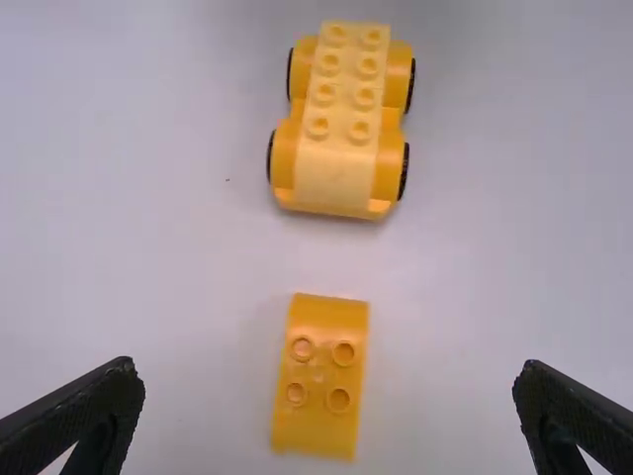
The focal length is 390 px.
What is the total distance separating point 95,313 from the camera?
172 millimetres

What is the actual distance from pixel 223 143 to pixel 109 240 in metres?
0.073

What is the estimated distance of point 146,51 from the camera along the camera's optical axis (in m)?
0.219

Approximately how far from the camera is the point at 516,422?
15.5cm

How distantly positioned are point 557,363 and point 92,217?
22.3 centimetres

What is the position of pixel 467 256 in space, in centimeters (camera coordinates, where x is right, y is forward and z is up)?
(6.5, 17.7, -0.7)

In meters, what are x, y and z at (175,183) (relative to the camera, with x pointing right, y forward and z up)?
(-0.075, 0.192, 0.029)

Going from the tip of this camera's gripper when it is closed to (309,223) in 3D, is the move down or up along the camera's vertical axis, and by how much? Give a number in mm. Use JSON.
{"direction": "up", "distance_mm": 43}

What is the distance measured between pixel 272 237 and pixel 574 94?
0.177m

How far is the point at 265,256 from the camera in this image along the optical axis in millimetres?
179

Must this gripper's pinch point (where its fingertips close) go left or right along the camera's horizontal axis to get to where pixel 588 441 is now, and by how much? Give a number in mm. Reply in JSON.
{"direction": "right", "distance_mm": 47}

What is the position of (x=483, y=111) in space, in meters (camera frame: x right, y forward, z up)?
(0.083, 0.202, 0.068)

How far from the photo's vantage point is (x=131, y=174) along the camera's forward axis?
194 millimetres

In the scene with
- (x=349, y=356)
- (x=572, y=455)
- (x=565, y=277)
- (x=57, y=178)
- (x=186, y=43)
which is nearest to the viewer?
(x=572, y=455)

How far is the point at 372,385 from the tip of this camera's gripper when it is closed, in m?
0.073

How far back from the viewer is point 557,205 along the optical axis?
18.5cm

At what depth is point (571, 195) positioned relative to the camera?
18.6cm

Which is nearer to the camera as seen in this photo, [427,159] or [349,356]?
[349,356]

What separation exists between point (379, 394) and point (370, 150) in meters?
0.099

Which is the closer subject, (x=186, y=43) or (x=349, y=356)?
(x=349, y=356)

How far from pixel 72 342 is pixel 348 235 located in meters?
0.132

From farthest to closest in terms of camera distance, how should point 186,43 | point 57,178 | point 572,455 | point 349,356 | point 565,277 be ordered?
point 186,43 > point 57,178 > point 565,277 > point 349,356 > point 572,455

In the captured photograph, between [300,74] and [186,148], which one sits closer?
[300,74]

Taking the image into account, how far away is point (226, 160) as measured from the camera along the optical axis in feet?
0.642

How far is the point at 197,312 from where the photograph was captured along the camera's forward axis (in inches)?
6.76

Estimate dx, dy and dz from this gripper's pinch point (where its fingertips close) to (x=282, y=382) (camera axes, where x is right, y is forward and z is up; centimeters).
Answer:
(-1.6, 4.6, -1.7)

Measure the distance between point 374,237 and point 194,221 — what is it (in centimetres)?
8.6
